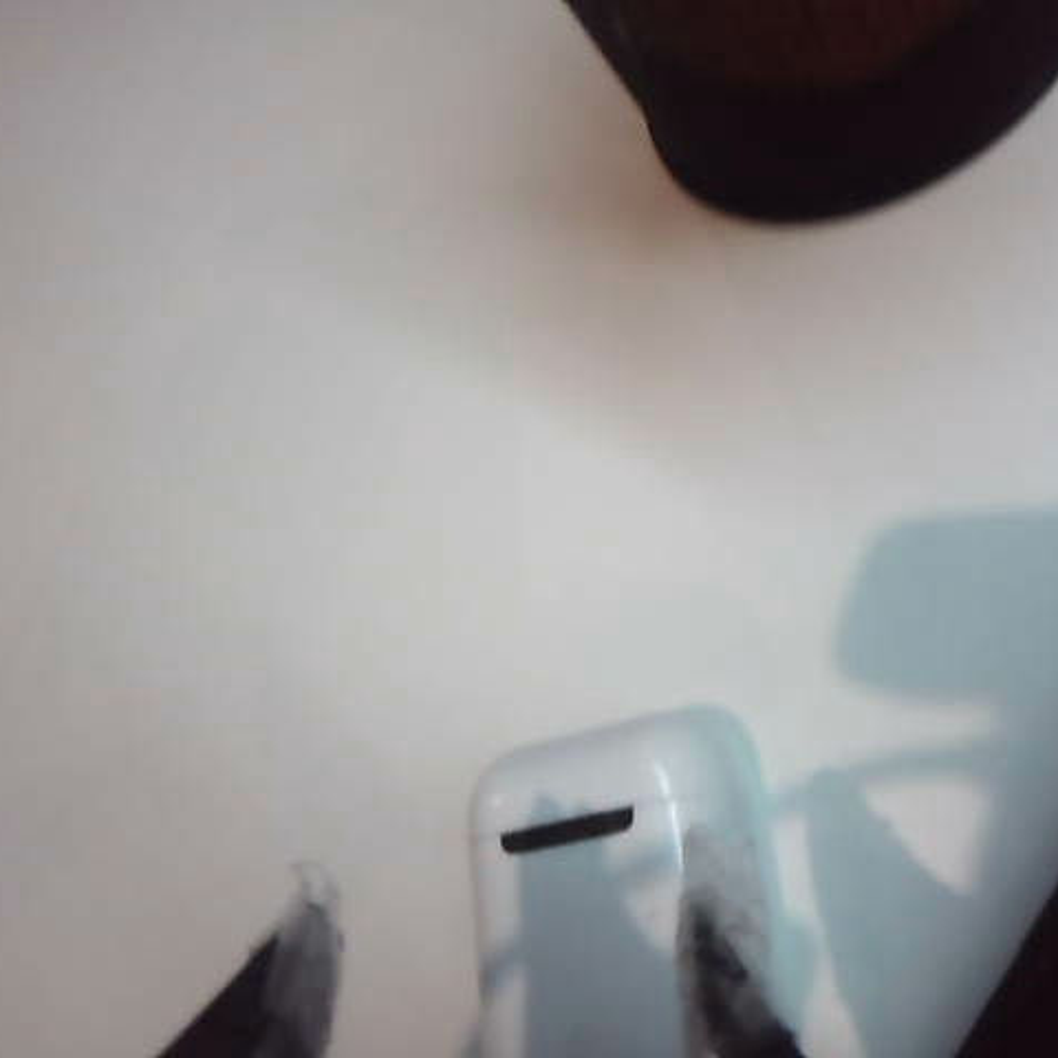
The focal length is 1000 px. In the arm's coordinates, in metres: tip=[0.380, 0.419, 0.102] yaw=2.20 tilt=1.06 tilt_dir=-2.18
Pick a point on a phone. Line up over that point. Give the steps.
Phone: pixel (598, 915)
Spot straight below the gripper: (684, 935)
Error right in the image ≈ -0.012 m
Error up in the image ≈ 0.002 m
Image right, in the arm's axes = (cos(yaw), sin(yaw)) = (cos(2.20), sin(2.20)) = (-0.589, 0.808)
Image up, in the arm's axes = (-sin(yaw), cos(yaw)) = (-0.808, -0.589)
Move = error right × image right + error up × image up = -0.012 × (-0.589, 0.808) + 0.002 × (-0.808, -0.589) = (0.005, -0.011) m
Goal = tip + move = (0.380, 0.419) + (0.005, -0.011) = (0.385, 0.408) m
Distance to move = √(0.005² + (-0.011)²) = 0.012 m
Lined up before moving (within 0.02 m)? 0.012 < 0.02, so yes
